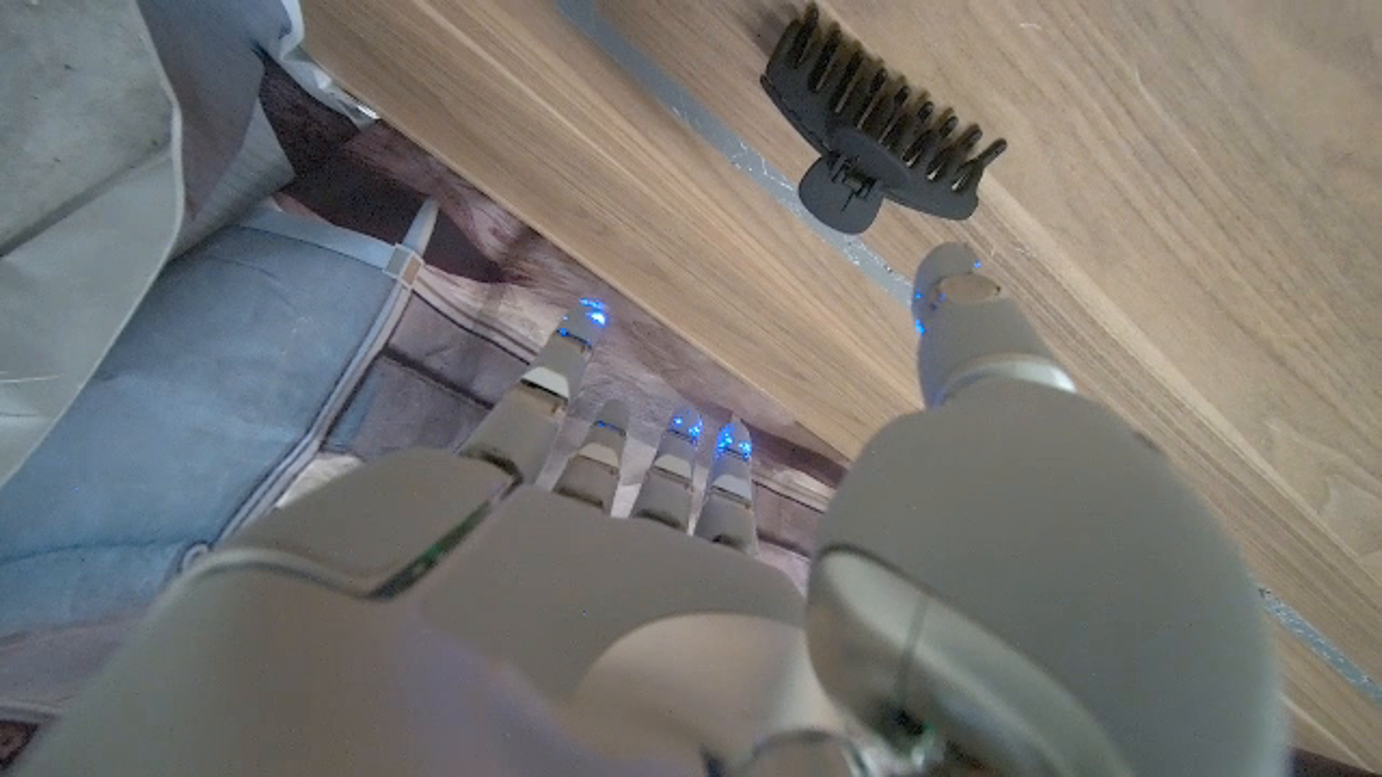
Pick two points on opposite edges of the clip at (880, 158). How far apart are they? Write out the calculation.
Physical size ≈ 10.8 cm
Opposite edges: (764, 74), (964, 219)
Apparent size = √((964 − 764)² + (219 − 74)²) = 247 px
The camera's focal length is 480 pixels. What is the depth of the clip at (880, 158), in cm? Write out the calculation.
Distance = focal length × physical size ÷ apparent size = 480 × 10.8 ÷ 247 = 21.0 cm
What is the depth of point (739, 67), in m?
0.247
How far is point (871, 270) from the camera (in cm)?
32.1
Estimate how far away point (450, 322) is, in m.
0.469
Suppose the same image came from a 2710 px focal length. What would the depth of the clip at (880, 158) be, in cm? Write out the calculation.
Distance = focal length × physical size ÷ apparent size = 2710 × 10.8 ÷ 247 = 118.5 cm
